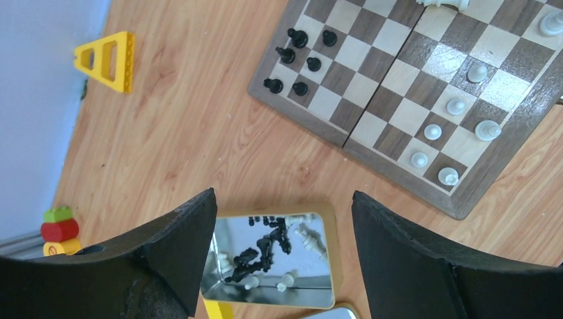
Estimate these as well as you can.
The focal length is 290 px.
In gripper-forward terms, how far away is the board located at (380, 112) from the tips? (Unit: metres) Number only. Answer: 0.156
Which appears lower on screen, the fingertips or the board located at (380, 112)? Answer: the fingertips
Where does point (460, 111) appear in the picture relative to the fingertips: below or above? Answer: above
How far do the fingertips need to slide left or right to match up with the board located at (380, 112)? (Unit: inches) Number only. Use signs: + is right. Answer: +4.0
